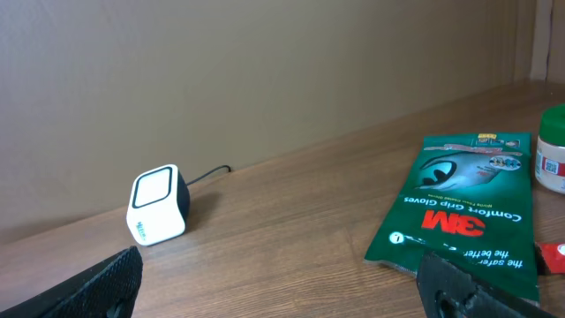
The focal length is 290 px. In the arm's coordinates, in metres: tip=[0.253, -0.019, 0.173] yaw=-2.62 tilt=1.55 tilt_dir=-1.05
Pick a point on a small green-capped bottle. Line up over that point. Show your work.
Small green-capped bottle: at (552, 150)
Where the gripper would land: below the picture
Error right in the picture ≈ 0.260 m
Error up in the picture ≈ 0.205 m
Picture right, in the arm's axes = (cos(yaw), sin(yaw)) = (cos(-2.62), sin(-2.62)) = (-0.867, -0.498)
Picture up, in the arm's axes = (-sin(yaw), cos(yaw)) = (0.498, -0.867)
Move = error right × picture right + error up × picture up = 0.260 × (-0.867, -0.498) + 0.205 × (0.498, -0.867) = (-0.123, -0.307) m
Goal = tip + move = (0.253, -0.019) + (-0.123, -0.307) = (0.130, -0.326) m
Distance to move = √((-0.123)² + (-0.307)²) = 0.331 m
Already lined up (within 0.02 m)? 0.331 ≥ 0.02, so no
